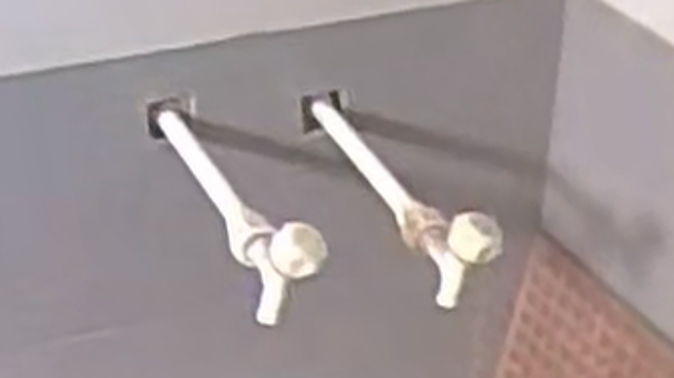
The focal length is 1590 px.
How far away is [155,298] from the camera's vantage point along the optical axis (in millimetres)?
1622

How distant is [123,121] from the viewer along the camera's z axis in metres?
1.504

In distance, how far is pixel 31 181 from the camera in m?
1.522

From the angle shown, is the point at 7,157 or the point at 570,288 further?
the point at 570,288

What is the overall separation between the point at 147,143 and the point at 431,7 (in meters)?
0.318

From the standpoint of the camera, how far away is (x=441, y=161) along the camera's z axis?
1764mm

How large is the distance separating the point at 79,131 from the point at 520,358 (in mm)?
601

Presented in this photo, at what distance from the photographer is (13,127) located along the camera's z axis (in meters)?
1.464

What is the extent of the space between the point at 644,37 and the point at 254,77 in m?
0.392

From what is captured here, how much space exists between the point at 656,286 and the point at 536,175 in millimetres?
196

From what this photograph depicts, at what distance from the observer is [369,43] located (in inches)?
62.43

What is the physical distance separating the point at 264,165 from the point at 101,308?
0.768 ft

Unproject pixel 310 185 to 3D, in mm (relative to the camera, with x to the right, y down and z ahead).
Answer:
(-26, -3, 1542)

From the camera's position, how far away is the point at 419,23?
5.276 ft

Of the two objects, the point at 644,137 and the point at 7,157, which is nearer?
the point at 7,157

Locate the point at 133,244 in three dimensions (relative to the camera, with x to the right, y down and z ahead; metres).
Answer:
(-0.205, 0.056, 1.593)

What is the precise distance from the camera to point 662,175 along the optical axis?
164.7 centimetres

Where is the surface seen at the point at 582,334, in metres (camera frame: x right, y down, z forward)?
(0.267, 0.159, 1.749)

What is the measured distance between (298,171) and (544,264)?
0.398 metres

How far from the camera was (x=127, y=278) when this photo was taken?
1609 millimetres
